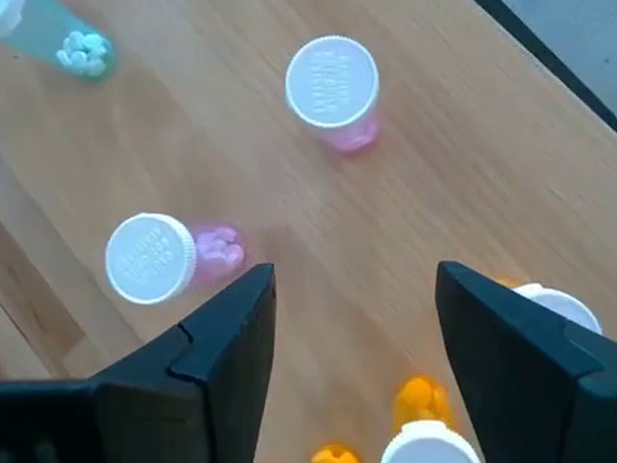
Where the white cap at (151, 243) currently is, that's where the white-capped pink bottle at (333, 82) should go; what's the move in the camera's left/right, up/down and forward/back directions?
Options: 52 millimetres to the right / 45 millimetres down / 6 millimetres forward | 52 millimetres to the left / 45 millimetres up / 6 millimetres forward | 52 millimetres to the right / 45 millimetres up / 6 millimetres forward | 52 millimetres to the left / 45 millimetres down / 6 millimetres forward
52 millimetres to the left / 45 millimetres down / 6 millimetres forward
Is the white cap at (151, 243) too big across to fit between gripper fingers set to 60 millimetres?
Options: Yes | No
No
